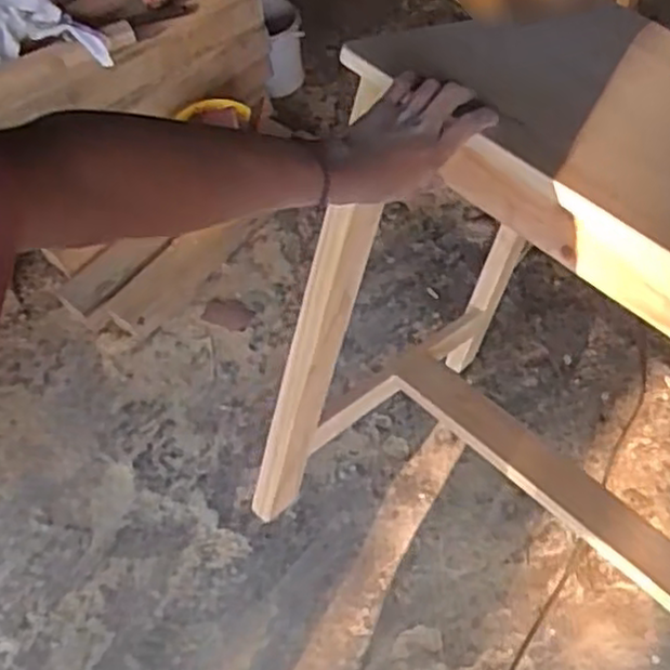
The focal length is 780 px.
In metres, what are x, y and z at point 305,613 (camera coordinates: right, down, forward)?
(-0.039, 0.454, 1.402)

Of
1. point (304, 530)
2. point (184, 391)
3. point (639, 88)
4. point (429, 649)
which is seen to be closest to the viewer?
point (639, 88)

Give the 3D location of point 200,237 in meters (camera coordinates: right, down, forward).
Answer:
(-0.270, -0.207, 1.667)

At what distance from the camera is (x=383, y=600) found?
4.554 feet

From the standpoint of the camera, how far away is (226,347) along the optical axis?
5.483 feet

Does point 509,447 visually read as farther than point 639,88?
Yes

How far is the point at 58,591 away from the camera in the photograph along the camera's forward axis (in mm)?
1488

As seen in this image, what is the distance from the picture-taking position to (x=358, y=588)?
1.402 meters

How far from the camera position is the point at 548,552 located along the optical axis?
1375mm

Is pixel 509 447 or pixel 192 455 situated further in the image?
pixel 192 455

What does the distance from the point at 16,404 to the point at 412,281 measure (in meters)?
0.815

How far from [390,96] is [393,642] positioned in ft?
3.213

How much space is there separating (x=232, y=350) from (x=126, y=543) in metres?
0.395

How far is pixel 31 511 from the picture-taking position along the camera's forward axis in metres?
1.557

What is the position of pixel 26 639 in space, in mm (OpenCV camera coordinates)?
(-492, 487, 1464)

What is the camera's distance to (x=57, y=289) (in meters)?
1.727

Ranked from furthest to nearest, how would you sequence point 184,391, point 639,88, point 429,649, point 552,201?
point 184,391 > point 429,649 > point 639,88 > point 552,201

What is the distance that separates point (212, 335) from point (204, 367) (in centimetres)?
7.4

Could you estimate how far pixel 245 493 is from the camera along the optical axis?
1.523 metres

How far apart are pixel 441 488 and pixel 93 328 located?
78.4 centimetres

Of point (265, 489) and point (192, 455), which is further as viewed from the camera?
point (192, 455)

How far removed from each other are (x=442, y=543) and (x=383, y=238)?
683 millimetres

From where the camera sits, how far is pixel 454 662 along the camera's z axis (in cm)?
132.3
